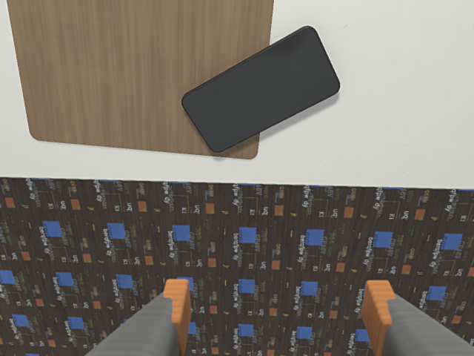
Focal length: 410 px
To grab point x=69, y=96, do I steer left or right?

Left.

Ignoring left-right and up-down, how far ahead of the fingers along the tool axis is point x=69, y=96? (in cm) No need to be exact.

Approx. 29 centimetres.

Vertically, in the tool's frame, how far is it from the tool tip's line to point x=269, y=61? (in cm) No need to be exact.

3 centimetres up.

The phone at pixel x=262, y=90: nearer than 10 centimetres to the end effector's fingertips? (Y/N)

N.

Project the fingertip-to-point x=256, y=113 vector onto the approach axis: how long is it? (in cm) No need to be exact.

Approx. 28 centimetres.

